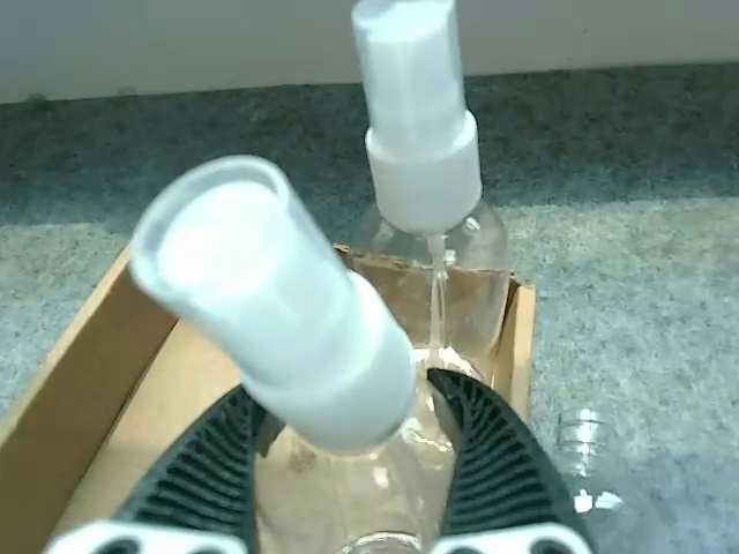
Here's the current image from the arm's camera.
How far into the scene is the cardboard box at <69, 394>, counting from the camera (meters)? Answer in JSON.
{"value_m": 0.179}
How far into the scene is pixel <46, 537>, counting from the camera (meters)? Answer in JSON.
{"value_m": 0.174}
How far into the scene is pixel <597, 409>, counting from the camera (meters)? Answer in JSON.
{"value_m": 0.188}
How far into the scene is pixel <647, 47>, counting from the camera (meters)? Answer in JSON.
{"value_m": 0.305}
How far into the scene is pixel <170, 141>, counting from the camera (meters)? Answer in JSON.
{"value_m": 0.309}
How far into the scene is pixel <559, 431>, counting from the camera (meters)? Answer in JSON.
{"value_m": 0.185}
